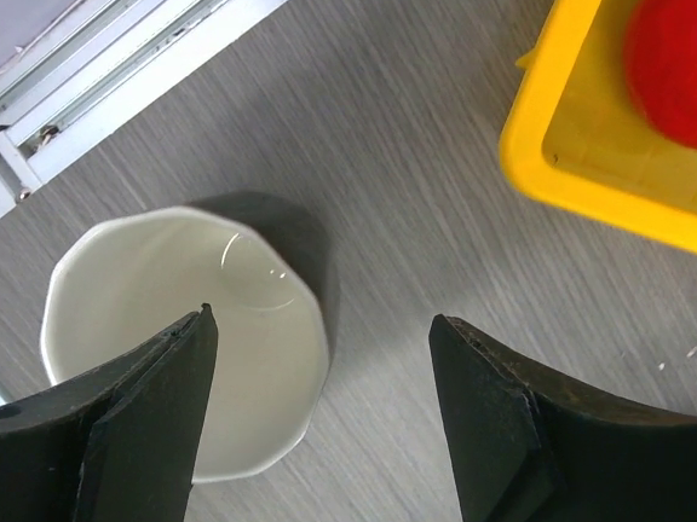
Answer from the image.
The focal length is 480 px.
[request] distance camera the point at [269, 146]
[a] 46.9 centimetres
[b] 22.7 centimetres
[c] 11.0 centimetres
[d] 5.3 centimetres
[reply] b
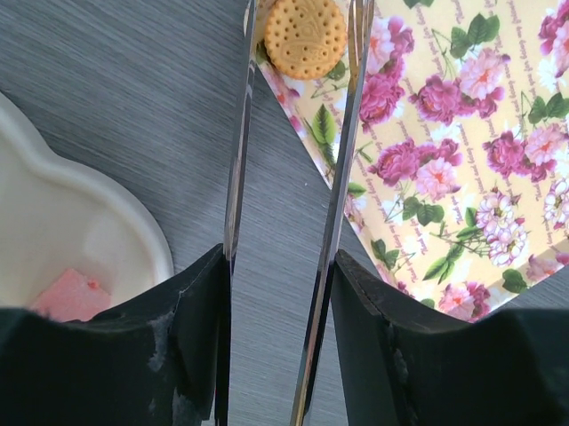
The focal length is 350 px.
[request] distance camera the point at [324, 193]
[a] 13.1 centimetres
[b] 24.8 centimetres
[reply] b
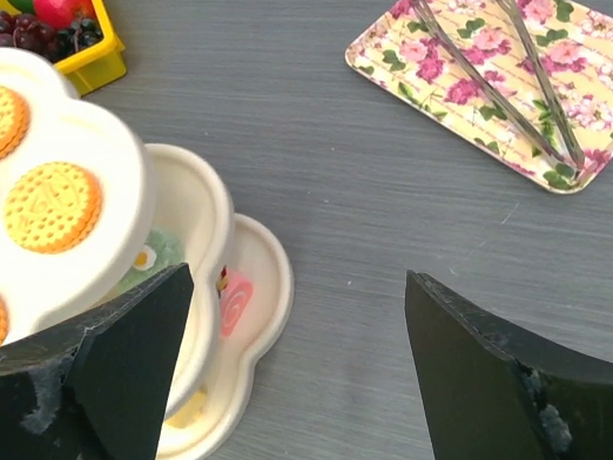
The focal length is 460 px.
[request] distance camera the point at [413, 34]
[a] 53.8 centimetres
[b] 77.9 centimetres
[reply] a
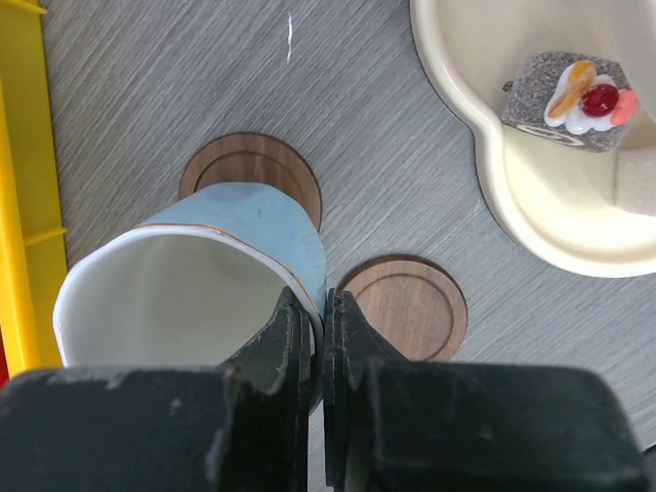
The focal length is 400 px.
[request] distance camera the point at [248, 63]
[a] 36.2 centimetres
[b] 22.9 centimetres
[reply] b
